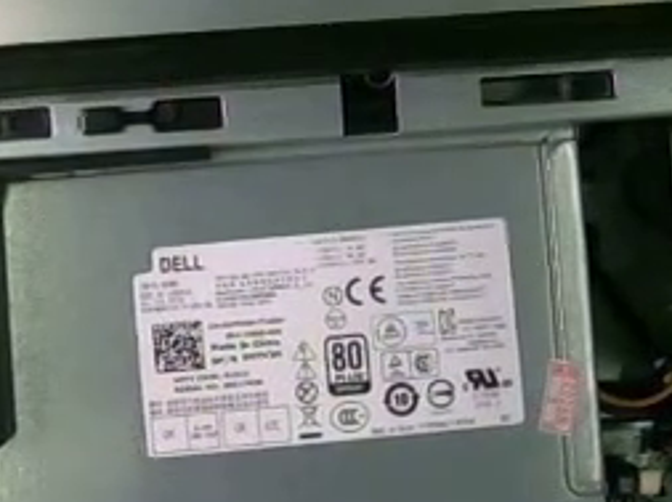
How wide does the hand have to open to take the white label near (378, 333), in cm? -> The white label near (378, 333): about 4.3 centimeters.
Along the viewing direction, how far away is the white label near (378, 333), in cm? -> Approximately 21.5 centimeters.
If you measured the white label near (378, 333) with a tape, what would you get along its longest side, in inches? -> Best guess, 3.0 inches.
